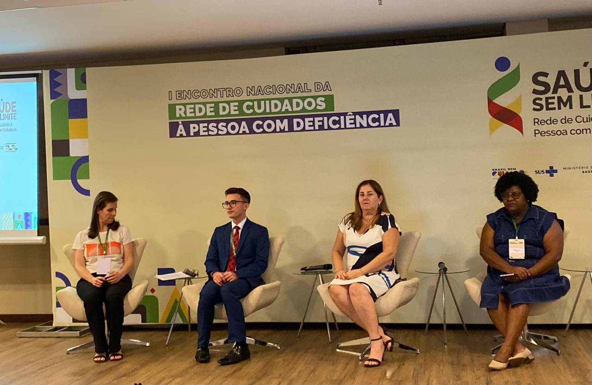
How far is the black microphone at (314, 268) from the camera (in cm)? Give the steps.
Edge pixels: (300, 268), (332, 266)
Physical size parallel to the image plane ≈ 26.2 cm
Size in pixels = √((332 − 300)² + (268 − 266)²) = 32 px
Focal length ≈ 610 px
Distance = focal length × physical size / size in pixels = 610 × 26.2 / 32 = 499.4 cm
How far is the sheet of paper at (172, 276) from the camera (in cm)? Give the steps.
Edge pixels: (155, 277), (189, 275)
Physical size parallel to the image plane ≈ 28.3 cm
Size in pixels = √((189 − 155)² + (277 − 275)²) = 34 px
Distance = focal length × physical size / size in pixels = 610 × 28.3 / 34 = 507.7 cm
